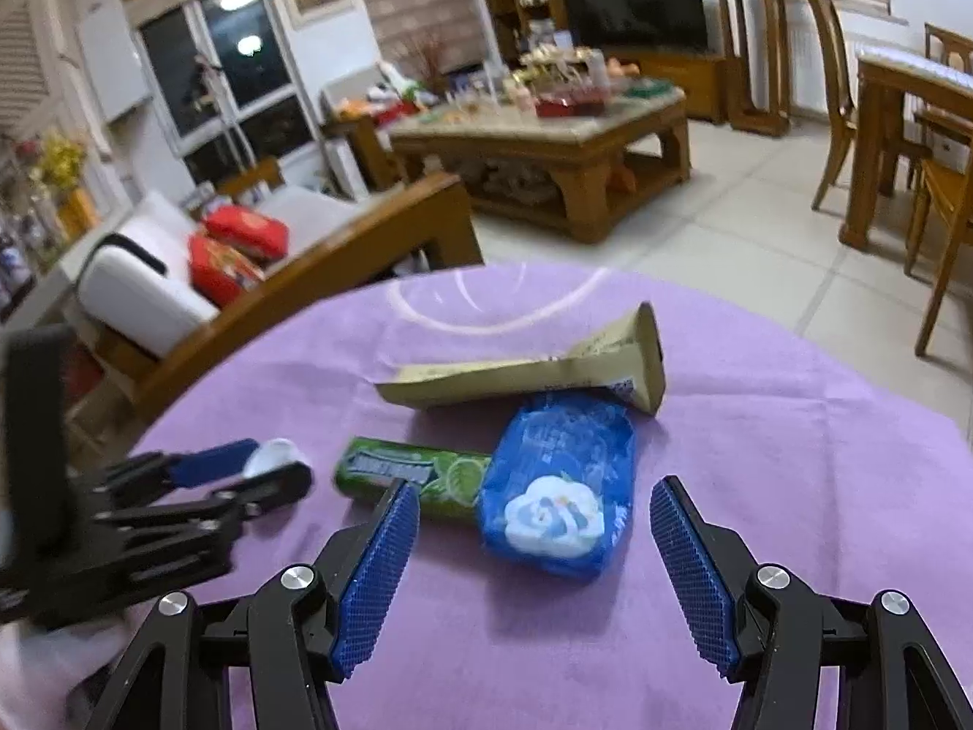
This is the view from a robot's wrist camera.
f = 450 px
Rotating the image by a full turn, which half holds the TV, left or right?

Right.

With col = 1 - int(2 * x / width), which index would the TV get, column 1 or column 0?

Column 0.

Moving your eyes upward from the bottom of the picture, which do you hit first: the TV or the blue packet at (556, 486)?

The blue packet.

